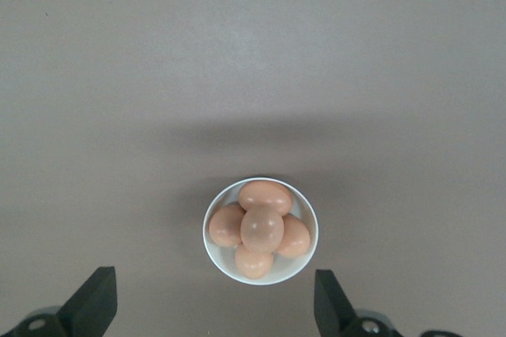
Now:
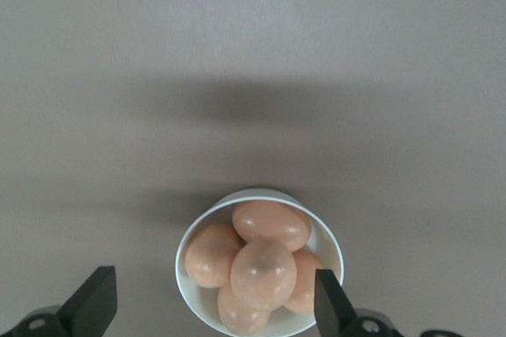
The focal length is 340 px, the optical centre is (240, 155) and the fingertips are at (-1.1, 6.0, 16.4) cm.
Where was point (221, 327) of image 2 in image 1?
[239, 277]
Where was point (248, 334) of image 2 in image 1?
[259, 278]
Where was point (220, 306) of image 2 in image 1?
[237, 260]
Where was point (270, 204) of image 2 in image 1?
[264, 184]
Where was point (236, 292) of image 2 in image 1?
[246, 245]
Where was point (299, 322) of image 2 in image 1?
[294, 266]
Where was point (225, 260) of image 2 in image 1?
[235, 225]
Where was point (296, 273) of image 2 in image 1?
[284, 226]
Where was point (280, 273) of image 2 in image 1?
[272, 225]
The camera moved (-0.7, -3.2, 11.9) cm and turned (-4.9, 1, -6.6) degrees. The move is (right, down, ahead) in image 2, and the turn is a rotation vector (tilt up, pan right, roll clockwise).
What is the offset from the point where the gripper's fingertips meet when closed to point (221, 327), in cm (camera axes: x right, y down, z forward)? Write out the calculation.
Same point in image 1: (239, 277)
Lens distortion: small
Corrected for the turn = (239, 277) rotated by (4.9, -1, 6.6) degrees = (221, 244)
Disparity in y = 244 - 327 = -83 px
Pixels from centre = 244 - 155 = 89 px
Depth = (focal length × move down - pixels from centre × move ahead) / disparity = (340 × (-3.2) - 89 × 11.9) / (-83) = (-1088 - 1059.1) / (-83) = -2147.1 / (-83) = 25.9 cm
Right of the camera ≈ -1.5 cm
Down from the camera ≈ 13.3 cm
Offset = (right, down, depth) - fingertips = (-1.5, 13.3, 25.9) - (-1.1, 6.0, 16.4) = (-0.4, 7.3, 9.5) cm
Between the fingers? no
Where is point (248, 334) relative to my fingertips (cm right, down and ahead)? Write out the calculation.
Same point in image 1: (259, 278)
Lens distortion: small
Corrected for the turn = (259, 278) rotated by (4.9, -1, 6.6) degrees = (240, 247)
Disparity in y = 247 - 334 = -87 px
Pixels from centre = 247 - 155 = 92 px
Depth = (focal length × move down - pixels from centre × move ahead) / disparity = (340 × (-3.2) - 92 × 11.9) / (-87) = (-1088 - 1094.8) / (-87) = -2182.8 / (-87) = 25.1 cm
Right of the camera ≈ 0.6 cm
Down from the camera ≈ 13.4 cm
Offset = (right, down, depth) - fingertips = (0.6, 13.4, 25.1) - (-1.1, 6.0, 16.4) = (1.7, 7.4, 8.7) cm
Between the fingers? no
